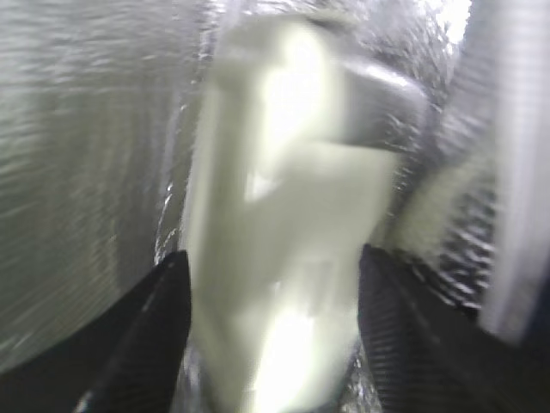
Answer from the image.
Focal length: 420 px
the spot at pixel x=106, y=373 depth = 2.6 in
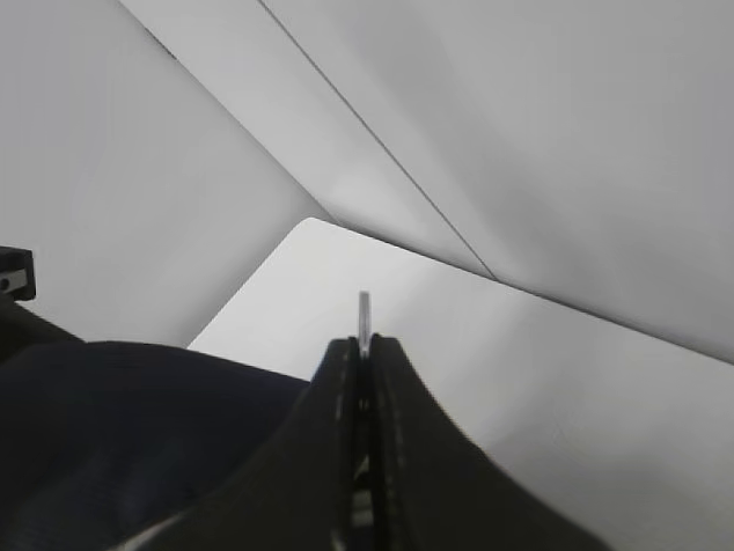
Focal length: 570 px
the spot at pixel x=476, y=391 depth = 13.5 in
